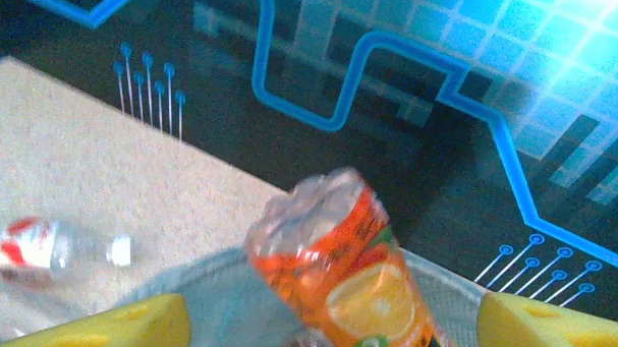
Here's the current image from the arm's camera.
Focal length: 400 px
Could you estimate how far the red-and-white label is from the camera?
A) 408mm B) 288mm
A

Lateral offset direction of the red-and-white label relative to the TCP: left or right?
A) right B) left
B

